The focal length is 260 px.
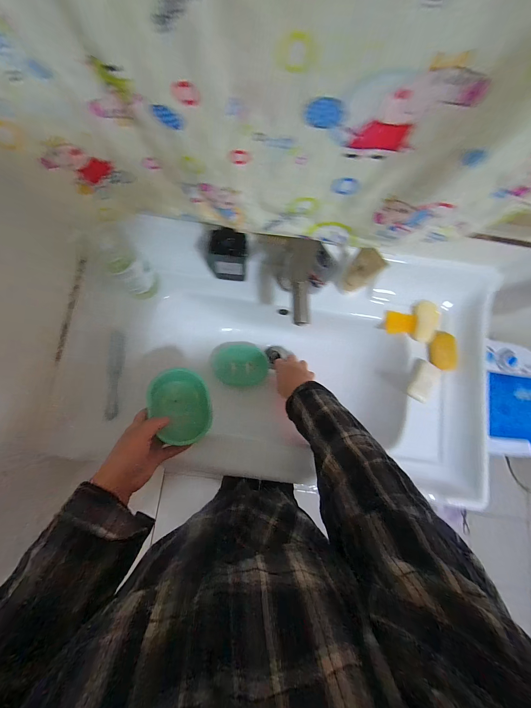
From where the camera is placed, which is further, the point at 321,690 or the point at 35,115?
the point at 35,115

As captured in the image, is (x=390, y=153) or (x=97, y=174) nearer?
(x=390, y=153)

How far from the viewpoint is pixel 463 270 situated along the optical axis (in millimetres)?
565

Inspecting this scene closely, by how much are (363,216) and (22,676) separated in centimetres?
49.8

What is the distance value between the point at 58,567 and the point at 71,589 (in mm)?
25

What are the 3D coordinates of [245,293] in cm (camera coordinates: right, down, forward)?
(-4.9, -14.6, 63.4)

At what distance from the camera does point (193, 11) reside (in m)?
0.126

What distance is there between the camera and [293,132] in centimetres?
17.7

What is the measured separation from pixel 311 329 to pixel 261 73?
0.537m

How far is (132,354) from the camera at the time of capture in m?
0.531

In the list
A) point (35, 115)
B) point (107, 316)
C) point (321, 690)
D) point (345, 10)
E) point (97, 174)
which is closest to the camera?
point (345, 10)

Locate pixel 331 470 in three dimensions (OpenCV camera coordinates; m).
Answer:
(0.091, 0.159, 0.356)

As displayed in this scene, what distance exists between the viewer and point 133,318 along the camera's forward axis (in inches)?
20.82

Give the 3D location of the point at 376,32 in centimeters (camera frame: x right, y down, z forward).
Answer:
(5.5, -15.8, 12.9)

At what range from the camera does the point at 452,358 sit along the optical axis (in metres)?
0.550

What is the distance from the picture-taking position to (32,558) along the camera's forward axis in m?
0.281

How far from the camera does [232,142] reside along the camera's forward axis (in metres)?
0.186

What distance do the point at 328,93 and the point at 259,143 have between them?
0.053 meters

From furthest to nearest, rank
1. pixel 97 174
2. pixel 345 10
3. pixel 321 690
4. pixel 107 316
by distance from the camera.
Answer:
pixel 107 316, pixel 97 174, pixel 321 690, pixel 345 10

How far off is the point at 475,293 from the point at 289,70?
57.3cm

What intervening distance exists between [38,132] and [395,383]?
62.9 centimetres

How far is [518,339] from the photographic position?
2.864 feet

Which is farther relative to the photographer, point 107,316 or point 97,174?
point 107,316
